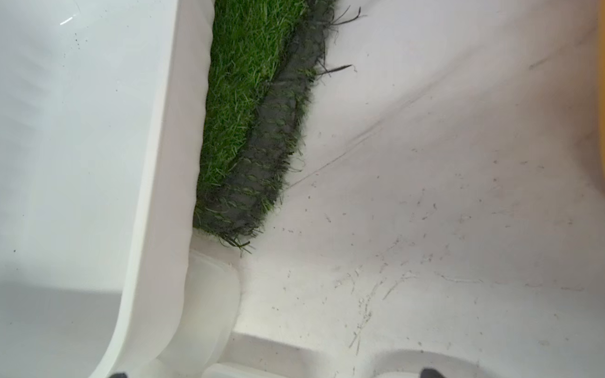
**What distance is point 438,137 from the camera at, in mm? Roughly is fine.**
225 millimeters

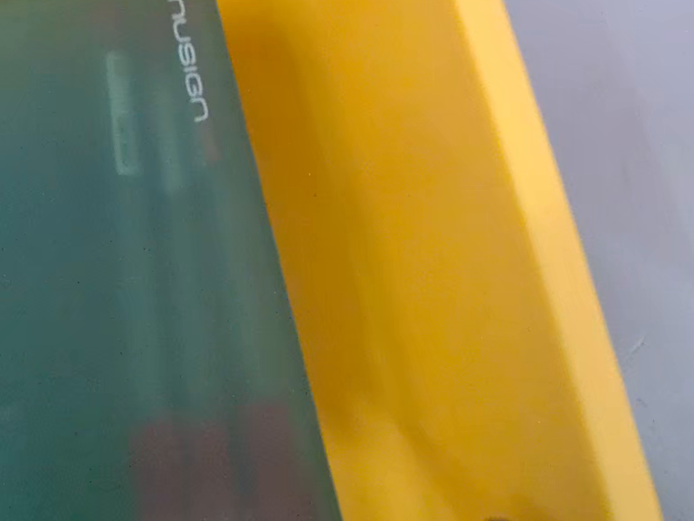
**What distance is point 39,172 from the camera at, in mm? Roughly is fine.**
108 millimeters

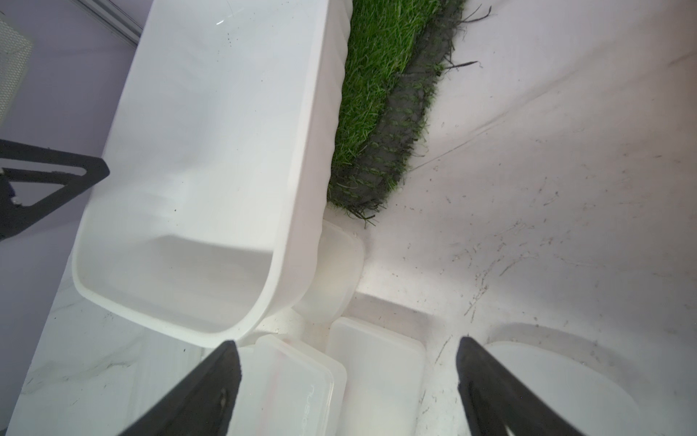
**What distance is point 609,52 from the camera at, in mm? Roughly is fine.**
173 millimeters

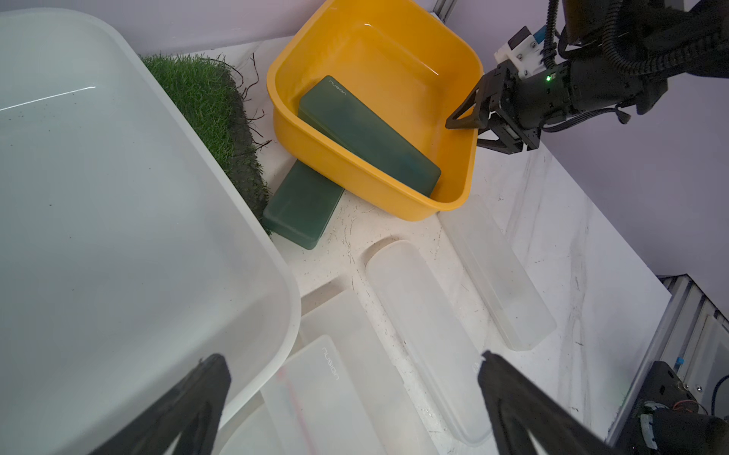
**What distance is point 375,248 from the camera at, in mm? Roughly is fine.**
335 millimeters

